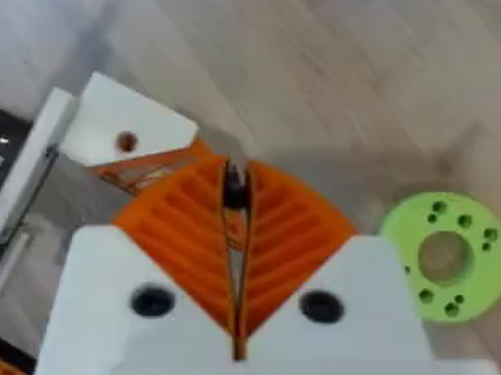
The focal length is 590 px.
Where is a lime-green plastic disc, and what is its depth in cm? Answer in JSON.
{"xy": [453, 300], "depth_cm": 40.6}
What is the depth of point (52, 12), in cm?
44.5
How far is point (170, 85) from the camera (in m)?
0.436
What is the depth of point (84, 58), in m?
0.442
